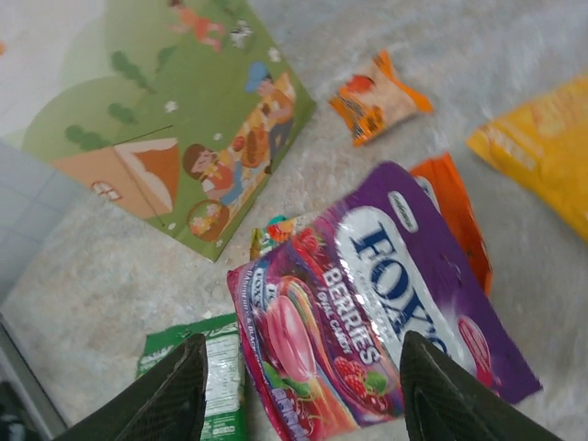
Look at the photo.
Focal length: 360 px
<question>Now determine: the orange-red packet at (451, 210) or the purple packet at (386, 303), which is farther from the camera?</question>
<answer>the orange-red packet</answer>
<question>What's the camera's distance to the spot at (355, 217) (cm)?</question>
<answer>19.7 cm</answer>
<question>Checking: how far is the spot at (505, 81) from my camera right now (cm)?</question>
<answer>29.8 cm</answer>
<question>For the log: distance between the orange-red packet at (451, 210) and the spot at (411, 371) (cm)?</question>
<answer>14.9 cm</answer>
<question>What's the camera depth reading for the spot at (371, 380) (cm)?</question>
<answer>18.8 cm</answer>
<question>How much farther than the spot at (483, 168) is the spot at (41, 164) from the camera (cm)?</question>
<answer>35.4 cm</answer>
